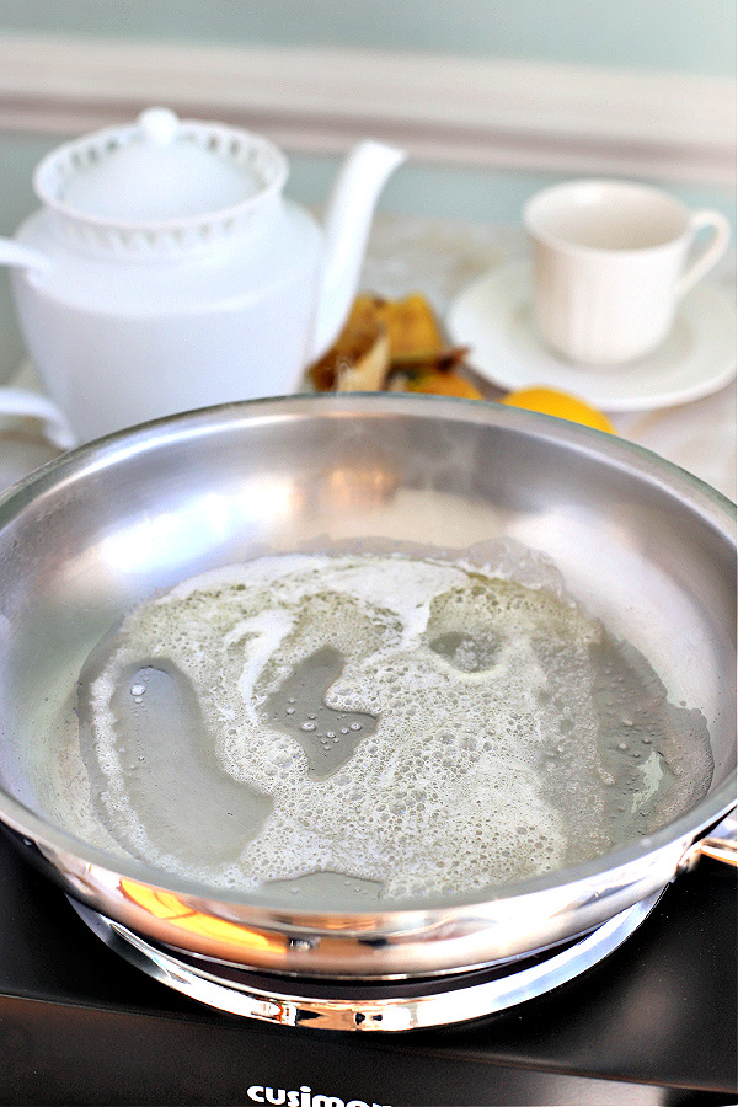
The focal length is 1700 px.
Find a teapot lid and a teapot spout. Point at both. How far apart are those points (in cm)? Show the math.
Teapot lid: pixel (161, 176), depth ≈ 78.1 cm
Teapot spout: pixel (347, 235), depth ≈ 85.1 cm
Offset in the image plane ≈ 8.5 cm
Depth offset = 85.1 - 78.1 = 7.0 cm
Total distance = √(offset in the image plane² + depth offset²) = √(8.5² + 7.0²) = 11.0 cm
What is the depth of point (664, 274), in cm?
87.6
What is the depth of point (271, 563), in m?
0.71
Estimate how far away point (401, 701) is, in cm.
64.0
